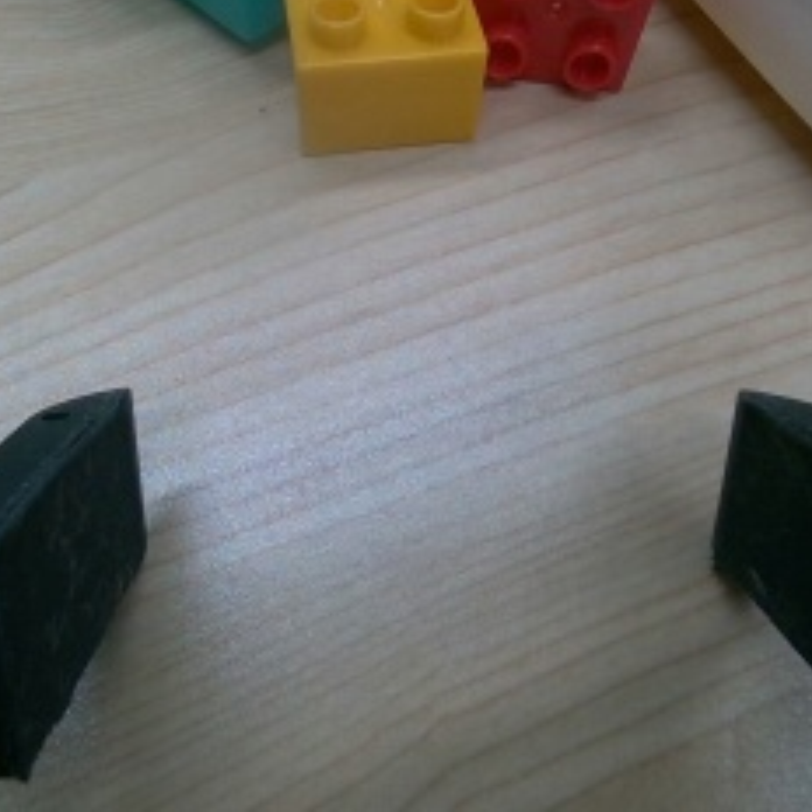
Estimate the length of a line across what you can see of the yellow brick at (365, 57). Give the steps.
True size ≈ 3.1 cm
Opposite edges: (295, 64), (483, 46)
Size in the image = √((483 − 295)² + (64 − 46)²) = 189 px
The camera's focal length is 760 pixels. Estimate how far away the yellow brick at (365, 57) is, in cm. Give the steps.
Distance = focal length × true size / size in the image = 760 × 3.1 / 189 = 12.5 cm
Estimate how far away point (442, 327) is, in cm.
11.9
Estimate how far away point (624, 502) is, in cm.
10.5
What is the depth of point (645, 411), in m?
0.11
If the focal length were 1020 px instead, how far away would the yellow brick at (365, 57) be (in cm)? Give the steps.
Distance = focal length × true size / size in the image = 1020 × 3.1 / 189 = 16.7 cm
